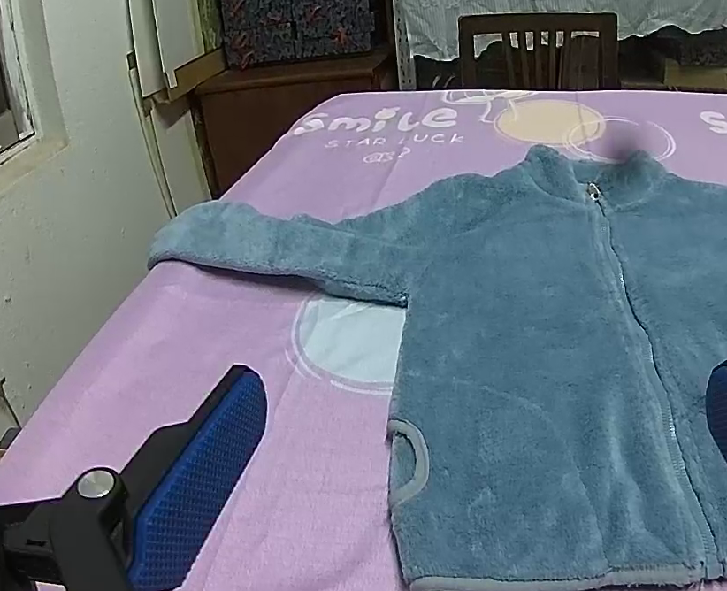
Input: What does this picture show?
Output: A fuzzy blue zip-up jacket is laid out on a table with a pink-purple cover, with blue-padded gripper jaws at the edges and a wooden chair behind.
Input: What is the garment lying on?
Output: A table with a pink-purple cover
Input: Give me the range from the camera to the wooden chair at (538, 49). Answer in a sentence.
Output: The camera is 39.8 inches from the wooden chair at (538, 49).
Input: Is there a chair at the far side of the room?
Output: Yes, there is a wooden chair at the far side.
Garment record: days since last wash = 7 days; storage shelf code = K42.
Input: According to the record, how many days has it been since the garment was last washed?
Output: It has been 7 days since the garment was last washed.
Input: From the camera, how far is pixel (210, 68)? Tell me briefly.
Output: Looks like 60.5 inches.
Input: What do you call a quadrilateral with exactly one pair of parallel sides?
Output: A trapezoid (or trapezium)
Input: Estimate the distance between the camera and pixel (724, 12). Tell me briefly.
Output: 39.2 inches from the camera.
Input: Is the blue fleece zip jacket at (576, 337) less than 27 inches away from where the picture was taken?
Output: Yep.
